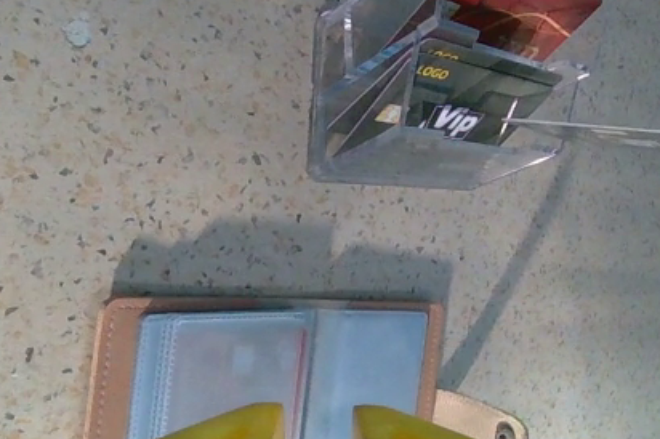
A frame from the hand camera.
From where the fingers are now, what move reaches the red credit card at (524, 10)? Give all three directions.
a) left: 0.077 m / down: 0.033 m / forward: 0.176 m
b) left: 0.077 m / up: 0.033 m / forward: 0.176 m
c) right: 0.077 m / down: 0.033 m / forward: 0.176 m
d) right: 0.077 m / up: 0.033 m / forward: 0.176 m
d
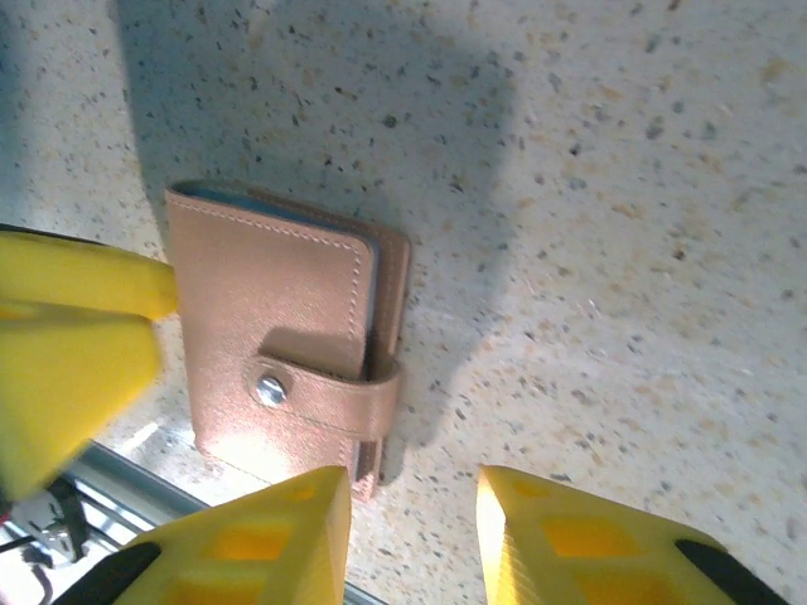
From where the fingers are now, what move reaches the card holder at (290, 286)? Give all three directions.
a) right: 0.034 m / up: 0.016 m / forward: 0.059 m
b) left: 0.034 m / up: 0.016 m / forward: 0.059 m
b
